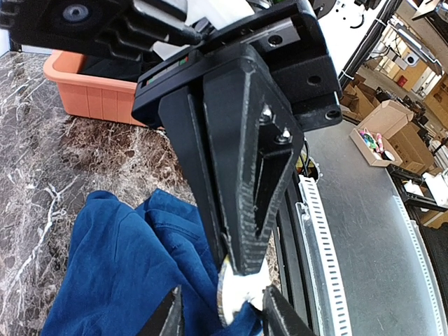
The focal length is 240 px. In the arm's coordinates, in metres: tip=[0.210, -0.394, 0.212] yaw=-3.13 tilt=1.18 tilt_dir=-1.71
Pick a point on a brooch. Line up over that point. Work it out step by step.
Brooch: at (241, 292)
Spot straight below the gripper: (223, 296)
Offset right in the image ≈ 0.003 m
Offset up in the image ≈ 0.000 m
Image right, in the arm's axes = (cos(yaw), sin(yaw)) = (cos(-3.13), sin(-3.13)) = (-1.000, -0.012)
Image up, in the arm's axes = (-sin(yaw), cos(yaw)) = (0.012, -1.000)
Move = offset right × image right + offset up × image up = 0.003 × (-1.000, -0.012) + 0.000 × (0.012, -1.000) = (-0.003, 0.000) m
New position = tip + move = (0.210, -0.394) + (-0.003, 0.000) = (0.207, -0.394) m
Distance to move = √((-0.003)² + 0.000²) = 0.003 m
Lined up before the move (within 0.02 m)? 0.003 < 0.02, so yes
